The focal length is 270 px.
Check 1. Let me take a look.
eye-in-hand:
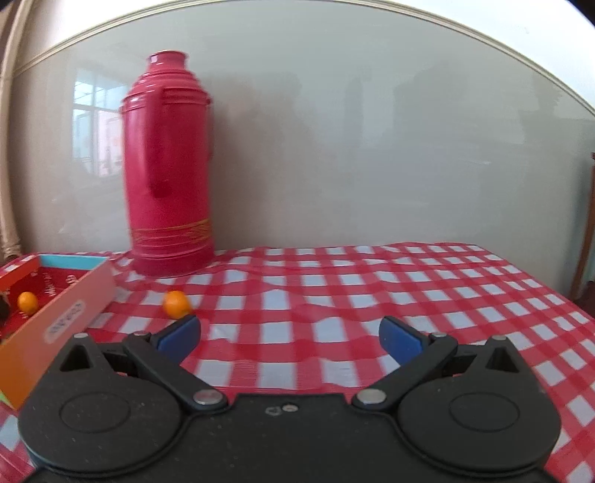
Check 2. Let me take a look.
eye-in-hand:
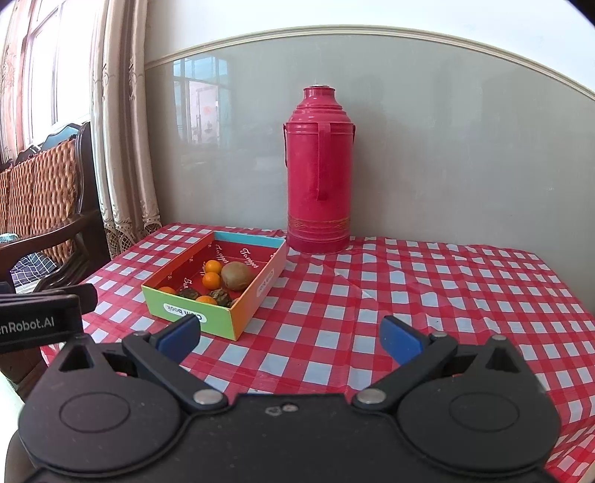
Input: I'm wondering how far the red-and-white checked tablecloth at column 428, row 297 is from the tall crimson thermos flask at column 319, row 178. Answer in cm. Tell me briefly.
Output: Straight line: 30.7 centimeters.
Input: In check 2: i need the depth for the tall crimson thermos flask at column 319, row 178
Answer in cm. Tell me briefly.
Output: The depth is 53.1 centimeters.
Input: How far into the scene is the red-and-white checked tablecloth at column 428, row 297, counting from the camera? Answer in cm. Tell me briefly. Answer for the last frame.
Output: Its depth is about 44.8 centimeters.
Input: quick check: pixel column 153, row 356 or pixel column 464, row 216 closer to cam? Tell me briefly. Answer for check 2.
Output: Going with pixel column 153, row 356.
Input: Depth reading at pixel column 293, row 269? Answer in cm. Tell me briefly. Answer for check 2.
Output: Looks like 55.9 centimeters.
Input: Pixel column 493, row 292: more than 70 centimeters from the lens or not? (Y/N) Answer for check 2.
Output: N
